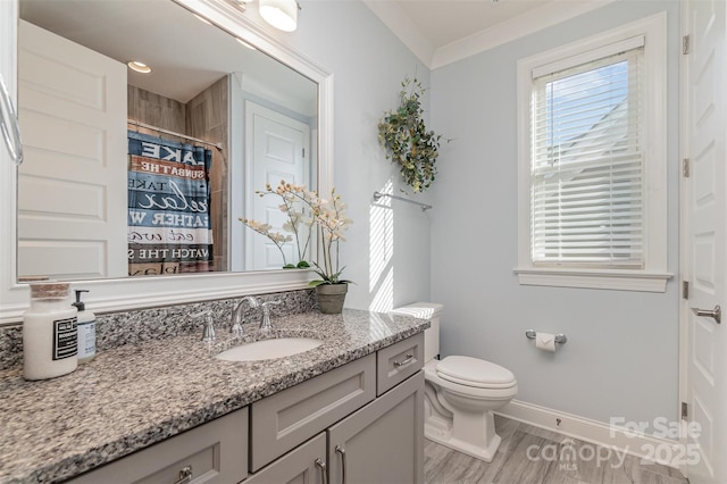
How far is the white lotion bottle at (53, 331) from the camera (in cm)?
71.0
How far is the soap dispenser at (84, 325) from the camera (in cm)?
79.4
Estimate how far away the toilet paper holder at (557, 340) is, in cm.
204.6
